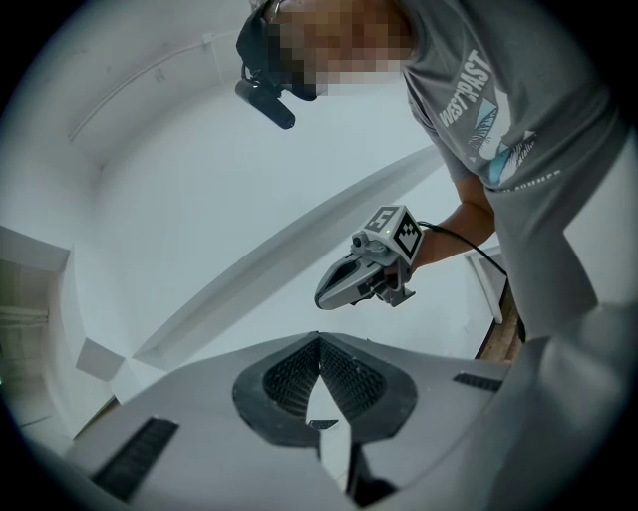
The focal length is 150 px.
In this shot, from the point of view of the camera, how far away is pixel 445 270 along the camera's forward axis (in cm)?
75.9

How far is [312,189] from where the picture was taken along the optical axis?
0.550 m

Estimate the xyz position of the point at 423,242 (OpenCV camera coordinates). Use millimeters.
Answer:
(190, -28, 245)

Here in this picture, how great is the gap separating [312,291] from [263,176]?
52.3 cm

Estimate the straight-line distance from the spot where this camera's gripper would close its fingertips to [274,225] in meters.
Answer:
0.462

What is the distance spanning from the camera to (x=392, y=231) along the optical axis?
0.624 ft

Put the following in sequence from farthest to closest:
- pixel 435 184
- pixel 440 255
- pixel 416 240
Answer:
pixel 435 184 > pixel 440 255 > pixel 416 240

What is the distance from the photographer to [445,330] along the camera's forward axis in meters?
0.701

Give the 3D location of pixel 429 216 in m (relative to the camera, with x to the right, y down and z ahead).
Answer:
(0.727, -0.273, 0.855)

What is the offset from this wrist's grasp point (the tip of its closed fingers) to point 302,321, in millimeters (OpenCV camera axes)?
(-84, 233, 521)

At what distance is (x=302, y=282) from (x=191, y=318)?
553 mm

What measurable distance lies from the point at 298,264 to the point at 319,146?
54.4 centimetres

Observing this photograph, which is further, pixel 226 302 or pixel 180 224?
pixel 226 302

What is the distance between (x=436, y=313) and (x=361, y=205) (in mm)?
756

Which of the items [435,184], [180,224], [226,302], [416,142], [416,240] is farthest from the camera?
[435,184]

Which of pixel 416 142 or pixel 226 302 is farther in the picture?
pixel 416 142

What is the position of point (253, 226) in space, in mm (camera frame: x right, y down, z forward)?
(-230, -108, 493)

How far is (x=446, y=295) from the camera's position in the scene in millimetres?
725

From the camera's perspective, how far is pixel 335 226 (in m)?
0.749

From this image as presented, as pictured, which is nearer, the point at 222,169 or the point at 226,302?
the point at 222,169

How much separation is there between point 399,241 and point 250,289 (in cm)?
61.9

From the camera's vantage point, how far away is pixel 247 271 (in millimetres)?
631

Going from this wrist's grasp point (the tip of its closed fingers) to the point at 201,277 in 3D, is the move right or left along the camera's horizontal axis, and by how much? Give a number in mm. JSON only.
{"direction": "left", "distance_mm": 414}

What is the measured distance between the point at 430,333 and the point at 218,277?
42.10 inches

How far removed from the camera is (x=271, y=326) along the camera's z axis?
605 mm

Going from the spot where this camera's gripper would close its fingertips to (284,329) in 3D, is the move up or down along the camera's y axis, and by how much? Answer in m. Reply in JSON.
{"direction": "down", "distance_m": 0.265}

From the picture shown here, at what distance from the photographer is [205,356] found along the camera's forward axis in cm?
51.7
